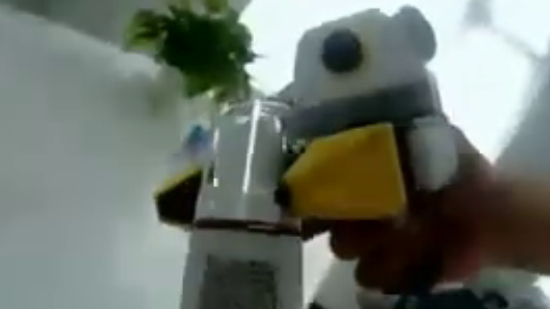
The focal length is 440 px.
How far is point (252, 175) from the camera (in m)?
0.10
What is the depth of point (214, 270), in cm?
8.9
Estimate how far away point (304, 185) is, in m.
0.10
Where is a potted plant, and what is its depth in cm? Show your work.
Pixel: (204, 34)
Opposite edges: (153, 59), (251, 39)
Size in pixels = sqrt((251 - 153)^2 + (59 - 39)^2) = 100 px
True size: about 27.0 cm
Depth = focal length * true size / size in pixels = 440 * 27.0 / 100 = 118.8 cm
